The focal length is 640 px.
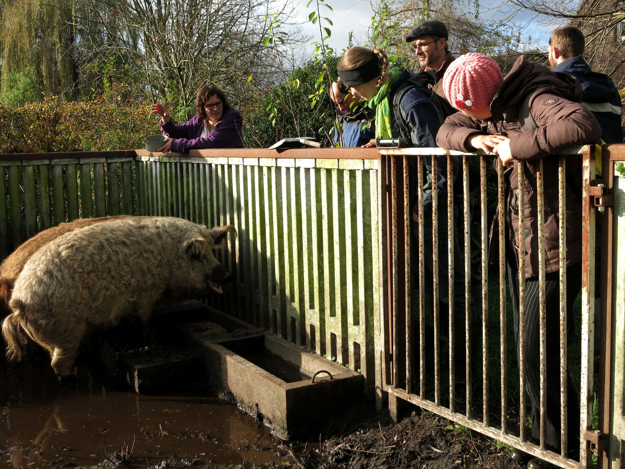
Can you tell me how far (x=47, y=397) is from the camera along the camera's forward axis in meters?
5.02

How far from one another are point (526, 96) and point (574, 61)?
1.97m

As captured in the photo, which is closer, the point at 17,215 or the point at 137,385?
the point at 137,385

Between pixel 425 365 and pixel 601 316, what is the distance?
3.94ft

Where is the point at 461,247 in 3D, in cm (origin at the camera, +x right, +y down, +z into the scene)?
(119, 10, 508)

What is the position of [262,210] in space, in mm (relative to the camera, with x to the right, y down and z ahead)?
(-441, -206, 5620)

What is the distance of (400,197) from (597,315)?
153cm

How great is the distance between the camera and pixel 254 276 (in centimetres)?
584

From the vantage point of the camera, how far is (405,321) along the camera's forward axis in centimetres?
409

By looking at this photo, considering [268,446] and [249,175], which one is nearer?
[268,446]

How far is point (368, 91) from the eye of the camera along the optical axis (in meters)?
4.59

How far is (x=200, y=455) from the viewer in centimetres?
392

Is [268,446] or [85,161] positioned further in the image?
[85,161]

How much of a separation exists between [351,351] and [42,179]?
16.3 feet

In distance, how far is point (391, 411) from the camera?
4.06 meters

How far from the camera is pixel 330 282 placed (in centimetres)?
469

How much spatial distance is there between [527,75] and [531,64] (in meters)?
0.09

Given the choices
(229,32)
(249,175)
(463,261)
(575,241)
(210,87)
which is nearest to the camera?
(575,241)

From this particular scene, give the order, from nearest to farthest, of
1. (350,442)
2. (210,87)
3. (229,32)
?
1. (350,442)
2. (210,87)
3. (229,32)

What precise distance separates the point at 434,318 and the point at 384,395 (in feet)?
2.65

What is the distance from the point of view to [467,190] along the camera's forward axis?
3.27 metres

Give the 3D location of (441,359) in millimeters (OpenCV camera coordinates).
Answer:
(960, 927, 4726)

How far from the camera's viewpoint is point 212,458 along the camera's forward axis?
3883 millimetres
